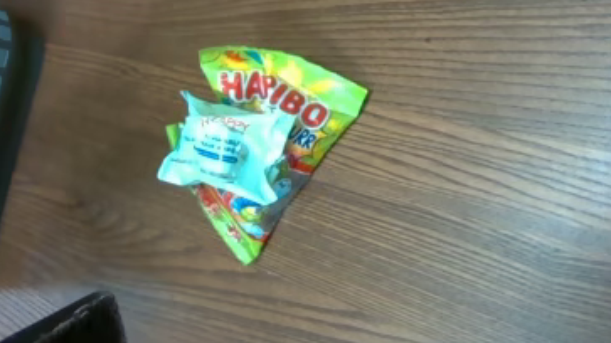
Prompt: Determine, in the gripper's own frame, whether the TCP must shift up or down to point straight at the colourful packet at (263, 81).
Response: Down.

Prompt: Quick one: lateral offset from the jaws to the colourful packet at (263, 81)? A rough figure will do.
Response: 101mm left.

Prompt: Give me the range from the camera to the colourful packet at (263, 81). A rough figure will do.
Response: About 448mm.

